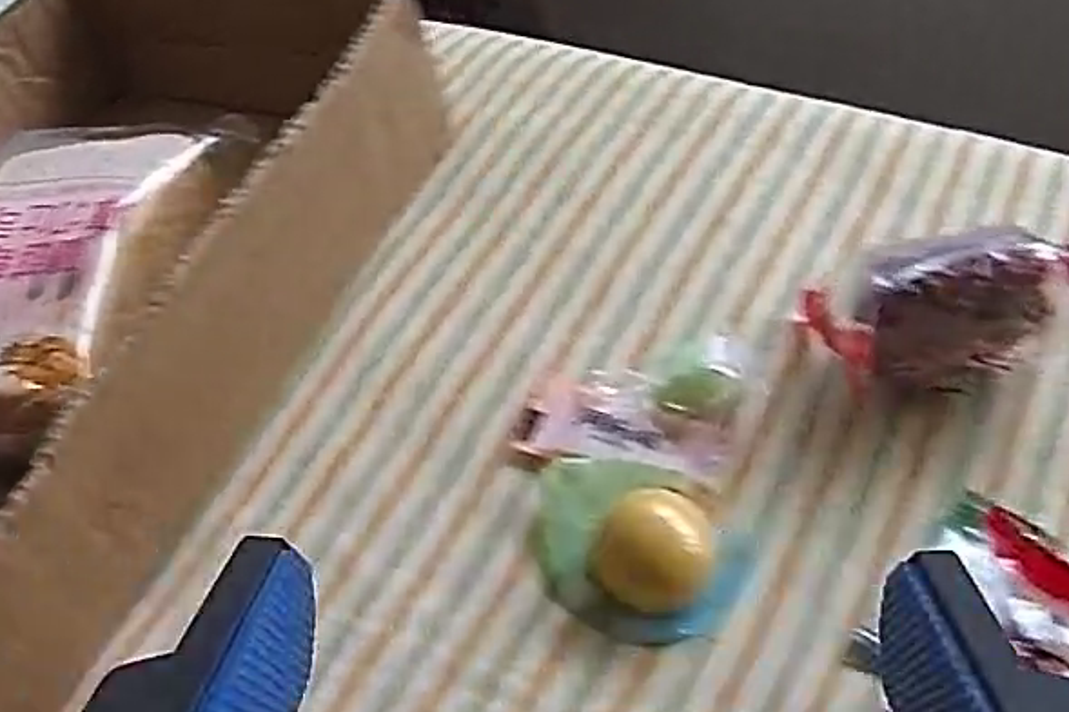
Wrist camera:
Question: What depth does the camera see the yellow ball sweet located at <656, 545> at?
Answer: 0.231 metres

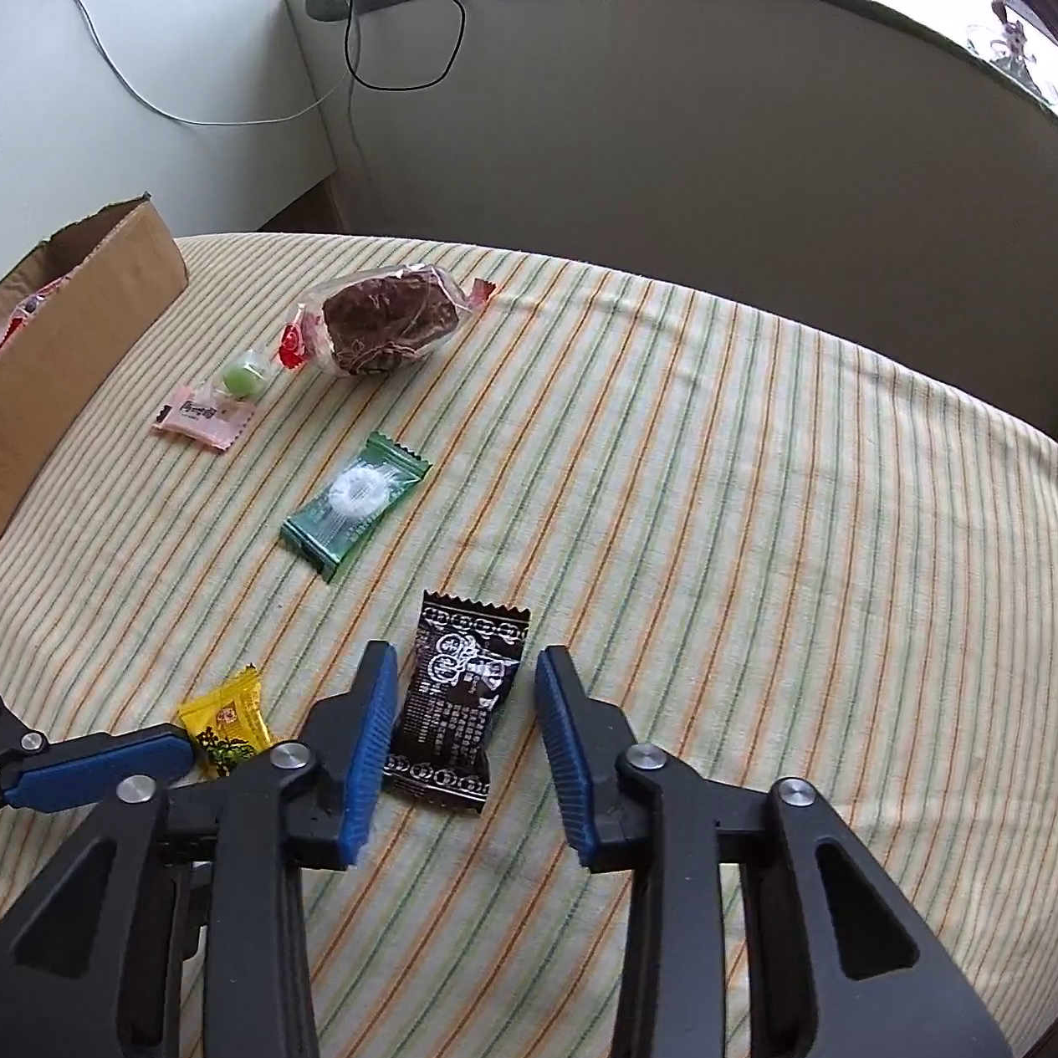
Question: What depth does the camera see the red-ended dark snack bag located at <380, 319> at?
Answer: 0.160 metres

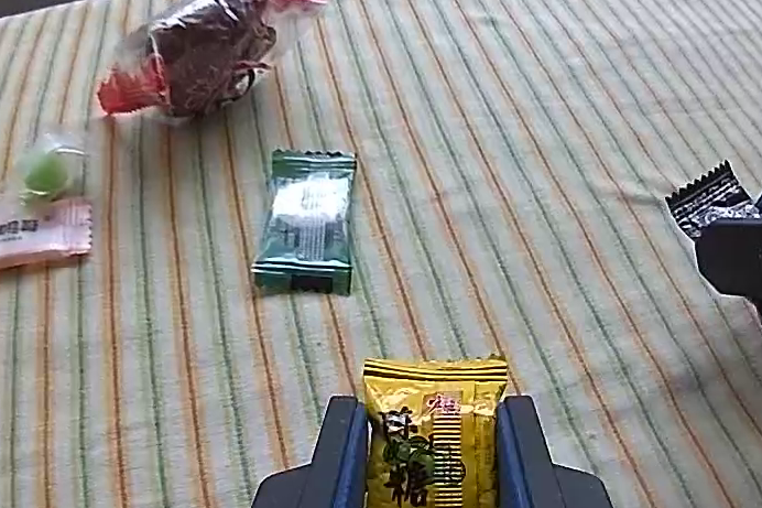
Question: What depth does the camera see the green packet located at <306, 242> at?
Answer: 0.175 metres

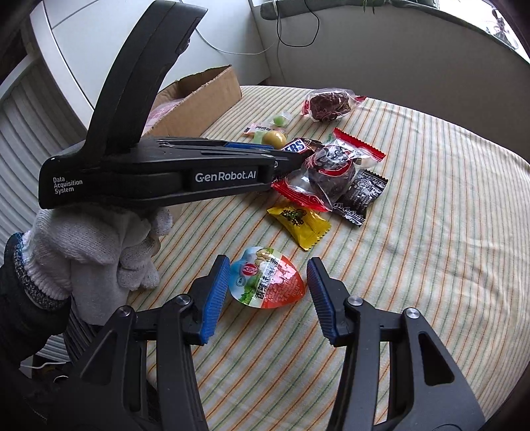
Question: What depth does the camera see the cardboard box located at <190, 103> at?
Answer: 0.225 metres

